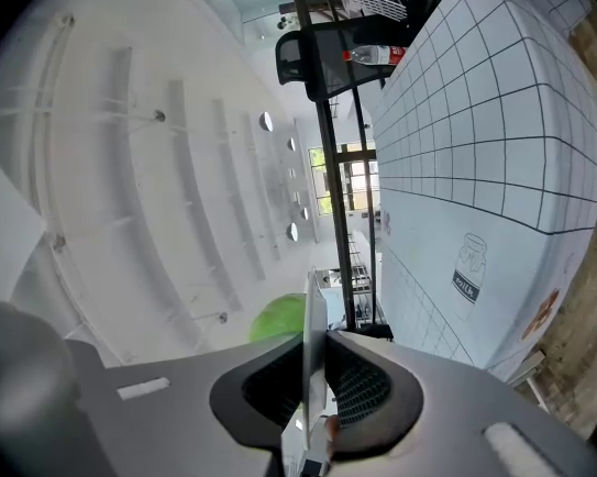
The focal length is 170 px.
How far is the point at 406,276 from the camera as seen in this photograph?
22.74 inches

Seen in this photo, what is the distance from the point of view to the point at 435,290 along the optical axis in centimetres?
35.8

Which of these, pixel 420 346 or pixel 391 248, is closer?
pixel 420 346

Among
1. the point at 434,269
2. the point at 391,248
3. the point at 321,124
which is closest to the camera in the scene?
the point at 434,269

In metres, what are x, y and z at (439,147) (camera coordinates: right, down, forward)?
(0.316, -0.218, 0.277)

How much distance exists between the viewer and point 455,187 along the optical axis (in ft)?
0.823

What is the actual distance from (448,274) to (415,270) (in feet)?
0.643

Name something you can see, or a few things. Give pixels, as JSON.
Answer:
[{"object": "green bulge", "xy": [276, 318]}]

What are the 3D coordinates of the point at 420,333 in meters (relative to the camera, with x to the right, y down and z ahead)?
(0.425, 0.339, 0.440)

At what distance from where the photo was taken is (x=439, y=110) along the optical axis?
0.777 ft

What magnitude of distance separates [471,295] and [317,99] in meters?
0.951

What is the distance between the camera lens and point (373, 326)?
104.7cm

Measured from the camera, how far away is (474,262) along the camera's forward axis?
0.700 ft

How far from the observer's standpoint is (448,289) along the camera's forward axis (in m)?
0.301

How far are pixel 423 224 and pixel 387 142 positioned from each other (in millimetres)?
404

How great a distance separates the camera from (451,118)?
209mm

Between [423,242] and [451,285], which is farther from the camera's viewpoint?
[423,242]

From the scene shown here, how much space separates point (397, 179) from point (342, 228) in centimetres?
49.7
